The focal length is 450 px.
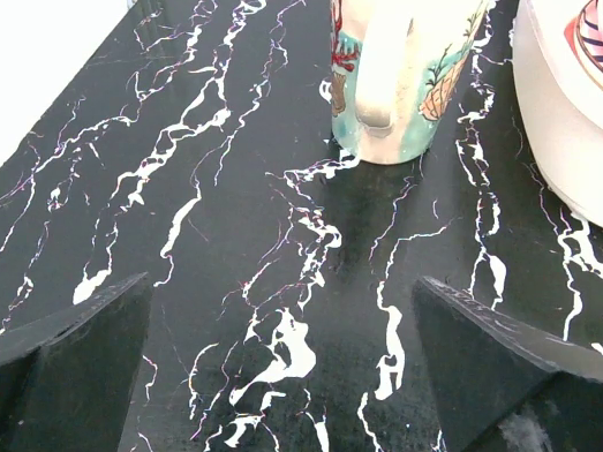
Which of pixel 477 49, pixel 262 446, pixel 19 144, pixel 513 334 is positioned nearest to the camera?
pixel 513 334

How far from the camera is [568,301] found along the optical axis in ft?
0.841

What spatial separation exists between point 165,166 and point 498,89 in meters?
0.270

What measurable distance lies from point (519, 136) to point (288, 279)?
207mm

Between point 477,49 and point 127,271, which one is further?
point 477,49

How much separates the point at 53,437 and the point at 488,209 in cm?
27.5

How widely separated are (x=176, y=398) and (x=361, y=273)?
0.122 meters

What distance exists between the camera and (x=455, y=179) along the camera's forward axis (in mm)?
311

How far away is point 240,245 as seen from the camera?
277 millimetres

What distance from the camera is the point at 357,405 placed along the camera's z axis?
22.2cm

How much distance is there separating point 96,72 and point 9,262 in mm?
193

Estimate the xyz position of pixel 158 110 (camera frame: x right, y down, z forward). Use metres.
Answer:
(-0.114, -0.092, 0.353)

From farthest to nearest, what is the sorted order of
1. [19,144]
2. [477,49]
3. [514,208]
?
[477,49]
[19,144]
[514,208]

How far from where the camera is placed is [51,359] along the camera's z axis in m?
0.085

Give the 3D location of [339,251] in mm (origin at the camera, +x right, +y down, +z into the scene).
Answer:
(23, 16, 275)

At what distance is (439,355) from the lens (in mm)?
124

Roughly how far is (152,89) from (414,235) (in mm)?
243

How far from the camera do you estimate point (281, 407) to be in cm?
22.1

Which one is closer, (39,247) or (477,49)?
(39,247)

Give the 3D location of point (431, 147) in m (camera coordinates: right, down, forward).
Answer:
(0.094, -0.057, 0.329)

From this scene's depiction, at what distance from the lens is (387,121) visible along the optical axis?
22.6 cm

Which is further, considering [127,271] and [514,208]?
[514,208]

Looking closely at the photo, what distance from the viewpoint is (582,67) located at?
9.22 inches
